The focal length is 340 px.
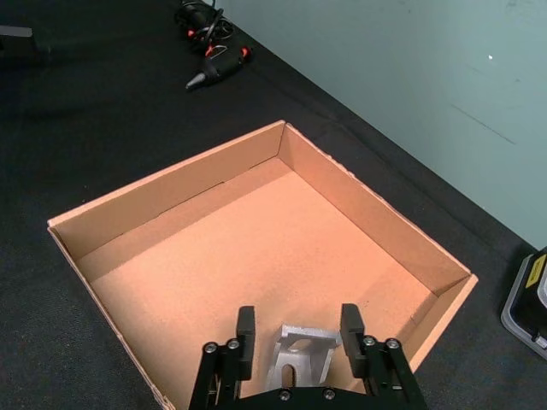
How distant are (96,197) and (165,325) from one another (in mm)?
120

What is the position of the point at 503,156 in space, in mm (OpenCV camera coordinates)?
(381, -81, 550)

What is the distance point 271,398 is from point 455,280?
0.648ft

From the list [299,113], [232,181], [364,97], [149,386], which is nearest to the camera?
[149,386]

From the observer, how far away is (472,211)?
1.105 feet

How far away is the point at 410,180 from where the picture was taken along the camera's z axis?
348 millimetres

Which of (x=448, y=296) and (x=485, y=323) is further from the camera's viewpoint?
(x=485, y=323)

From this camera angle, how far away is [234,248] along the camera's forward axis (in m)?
0.255

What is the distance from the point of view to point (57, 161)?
0.276 metres

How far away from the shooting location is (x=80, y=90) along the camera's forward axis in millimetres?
339

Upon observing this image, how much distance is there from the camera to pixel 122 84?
1.177 ft

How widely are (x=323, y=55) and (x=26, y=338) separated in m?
0.728

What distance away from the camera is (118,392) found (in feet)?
0.601

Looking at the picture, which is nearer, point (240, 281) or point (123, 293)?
point (123, 293)

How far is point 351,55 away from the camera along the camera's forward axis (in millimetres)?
686

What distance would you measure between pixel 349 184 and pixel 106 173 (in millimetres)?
202

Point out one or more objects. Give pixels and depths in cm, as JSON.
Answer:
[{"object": "bracket", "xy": [300, 360], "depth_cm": 20.2}]

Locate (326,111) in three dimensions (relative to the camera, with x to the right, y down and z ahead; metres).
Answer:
(0.064, -0.112, 0.399)
